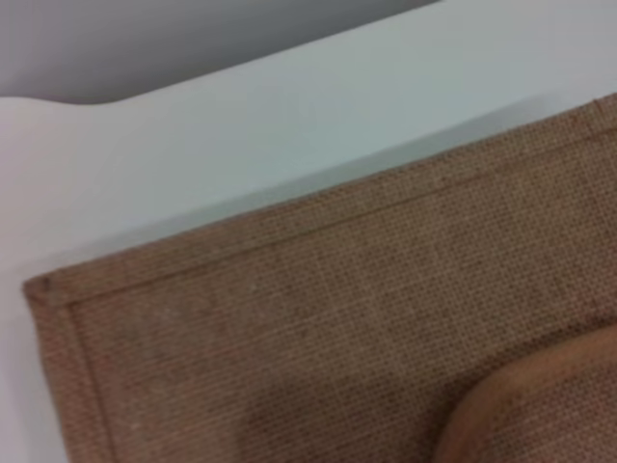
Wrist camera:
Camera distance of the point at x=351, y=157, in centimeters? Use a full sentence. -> Seen from the camera, the point at x=351, y=157 lies at a depth of 25.5 centimeters.
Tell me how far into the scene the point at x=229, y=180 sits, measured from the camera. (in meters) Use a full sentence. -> The depth of the point at x=229, y=180 is 0.251 meters.
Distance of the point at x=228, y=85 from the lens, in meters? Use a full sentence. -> The range from the camera to the point at x=228, y=85 is 0.262 meters.
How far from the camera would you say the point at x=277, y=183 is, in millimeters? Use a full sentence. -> The camera sees the point at x=277, y=183 at a depth of 251 millimeters.
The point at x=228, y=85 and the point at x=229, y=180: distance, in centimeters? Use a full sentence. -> The 3D distance between the point at x=228, y=85 and the point at x=229, y=180 comes to 4.5 centimeters.
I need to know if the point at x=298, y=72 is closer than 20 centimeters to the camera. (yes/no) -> No
